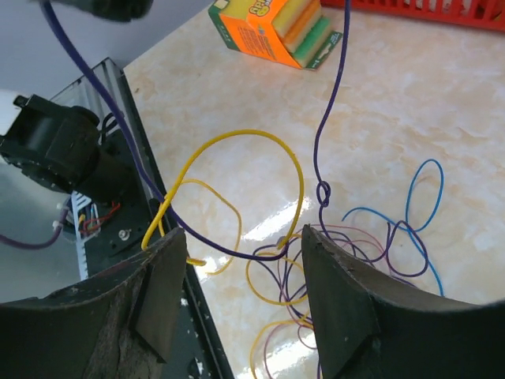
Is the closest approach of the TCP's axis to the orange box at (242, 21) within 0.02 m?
no

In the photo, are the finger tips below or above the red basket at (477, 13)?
below

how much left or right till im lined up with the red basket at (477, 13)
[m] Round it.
right by 0.23

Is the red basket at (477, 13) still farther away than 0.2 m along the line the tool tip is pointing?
yes

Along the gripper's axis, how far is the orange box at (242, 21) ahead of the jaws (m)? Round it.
0.33

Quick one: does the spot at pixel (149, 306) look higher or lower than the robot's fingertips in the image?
lower

